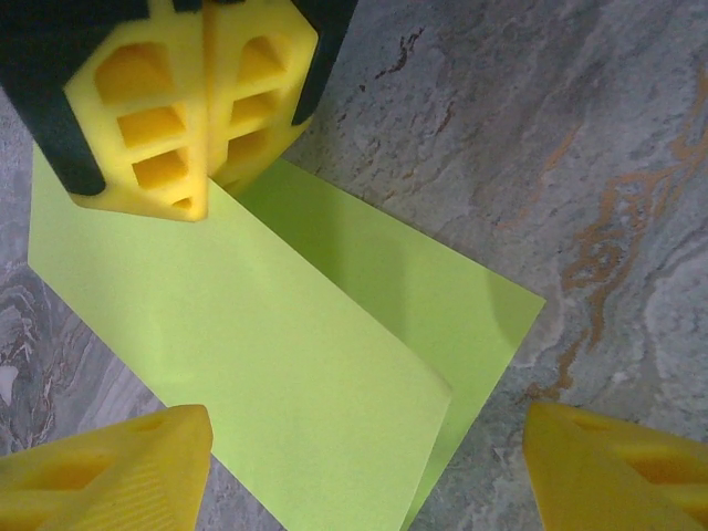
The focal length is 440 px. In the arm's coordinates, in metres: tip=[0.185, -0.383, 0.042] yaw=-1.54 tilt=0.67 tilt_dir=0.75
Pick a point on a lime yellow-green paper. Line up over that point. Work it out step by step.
Lime yellow-green paper: at (460, 315)
Going straight down, the gripper lands at: (407, 402)
Error right in the picture ≈ 0.015 m
Error up in the picture ≈ 0.024 m
Picture right, in the arm's axes = (cos(yaw), sin(yaw)) = (cos(-1.54), sin(-1.54)) = (0.031, -1.000)
Picture up, in the arm's axes = (-sin(yaw), cos(yaw)) = (1.000, 0.031)
Move = error right * picture right + error up * picture up = 0.015 * (0.031, -1.000) + 0.024 * (1.000, 0.031) = (0.024, -0.014) m
Target = tip + move = (0.185, -0.383) + (0.024, -0.014) = (0.209, -0.397) m
Length of the move = sqrt(0.024^2 + (-0.014)^2) = 0.028 m
Lined up to begin with (within 0.02 m)? 0.028 >= 0.02, so no
